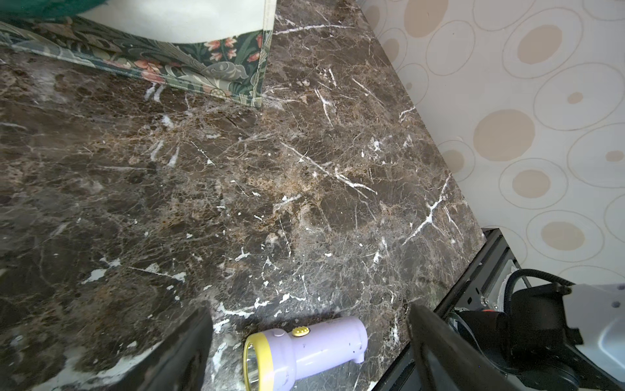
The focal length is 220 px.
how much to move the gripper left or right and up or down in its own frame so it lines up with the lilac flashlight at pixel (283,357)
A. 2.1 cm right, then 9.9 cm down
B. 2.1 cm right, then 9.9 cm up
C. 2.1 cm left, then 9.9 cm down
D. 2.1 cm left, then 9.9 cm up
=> C
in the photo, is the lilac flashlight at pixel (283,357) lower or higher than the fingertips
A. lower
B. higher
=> A
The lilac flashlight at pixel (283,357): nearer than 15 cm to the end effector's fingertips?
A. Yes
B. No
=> A
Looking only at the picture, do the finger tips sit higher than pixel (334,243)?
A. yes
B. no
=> B
